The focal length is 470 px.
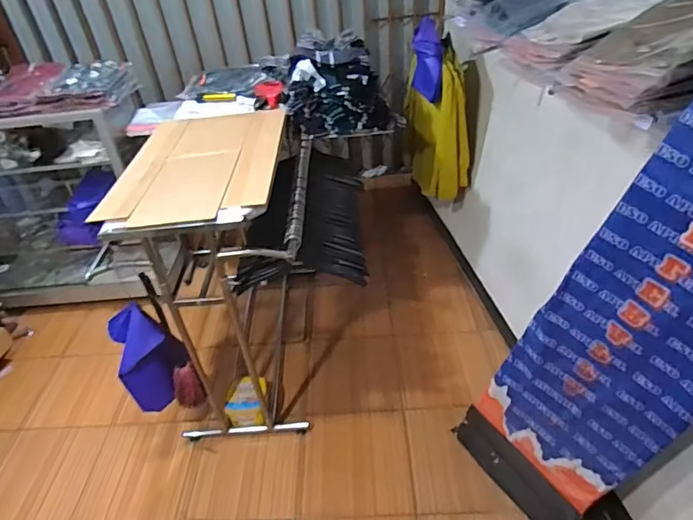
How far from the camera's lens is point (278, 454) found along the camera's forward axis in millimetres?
1757

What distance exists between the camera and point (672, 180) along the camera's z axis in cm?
97.2

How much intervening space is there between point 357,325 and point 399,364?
0.304 m

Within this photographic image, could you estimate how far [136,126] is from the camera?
2.110 m

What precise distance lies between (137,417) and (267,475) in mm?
584

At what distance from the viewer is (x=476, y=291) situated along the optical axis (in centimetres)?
225.8

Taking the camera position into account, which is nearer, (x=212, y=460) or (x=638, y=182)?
(x=638, y=182)

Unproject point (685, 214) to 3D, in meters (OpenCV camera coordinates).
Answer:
(0.679, -0.091, 0.971)

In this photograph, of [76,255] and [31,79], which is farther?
[76,255]

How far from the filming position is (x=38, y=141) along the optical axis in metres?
2.250

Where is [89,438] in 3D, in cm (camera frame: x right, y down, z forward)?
(-101.4, 70.1, 183.1)

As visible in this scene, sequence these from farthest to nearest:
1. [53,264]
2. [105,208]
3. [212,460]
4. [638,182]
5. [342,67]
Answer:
1. [53,264]
2. [342,67]
3. [212,460]
4. [105,208]
5. [638,182]

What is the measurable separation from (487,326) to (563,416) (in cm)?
75.3

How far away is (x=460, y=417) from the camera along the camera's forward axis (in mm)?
1763

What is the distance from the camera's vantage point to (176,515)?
1.601 meters

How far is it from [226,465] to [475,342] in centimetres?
111.9

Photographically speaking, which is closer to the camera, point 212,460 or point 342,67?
point 212,460

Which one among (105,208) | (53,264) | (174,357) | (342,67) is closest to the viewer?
(105,208)

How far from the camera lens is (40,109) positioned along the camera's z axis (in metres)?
1.952

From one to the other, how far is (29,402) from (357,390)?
140.4cm

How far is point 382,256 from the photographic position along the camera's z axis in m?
2.549

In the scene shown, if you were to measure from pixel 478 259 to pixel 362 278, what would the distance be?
39.43 inches

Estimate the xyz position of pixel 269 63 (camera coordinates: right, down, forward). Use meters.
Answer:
(-0.340, -0.865, 2.076)
